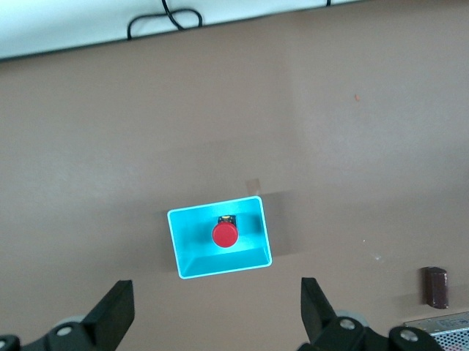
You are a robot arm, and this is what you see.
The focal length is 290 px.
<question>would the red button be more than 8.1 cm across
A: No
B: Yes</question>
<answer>A</answer>
